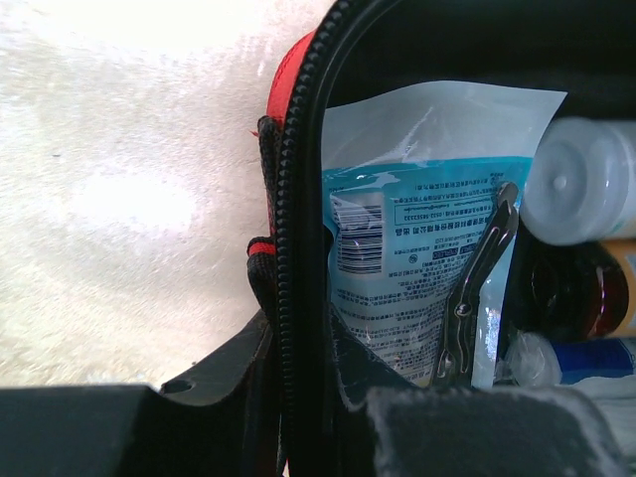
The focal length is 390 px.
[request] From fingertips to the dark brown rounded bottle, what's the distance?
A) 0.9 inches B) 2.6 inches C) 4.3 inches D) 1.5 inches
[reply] C)
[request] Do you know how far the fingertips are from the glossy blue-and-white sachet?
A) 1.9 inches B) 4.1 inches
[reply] A)
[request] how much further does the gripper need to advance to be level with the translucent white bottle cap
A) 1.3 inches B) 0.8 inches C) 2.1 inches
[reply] A)
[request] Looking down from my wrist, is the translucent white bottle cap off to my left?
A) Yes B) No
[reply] B)
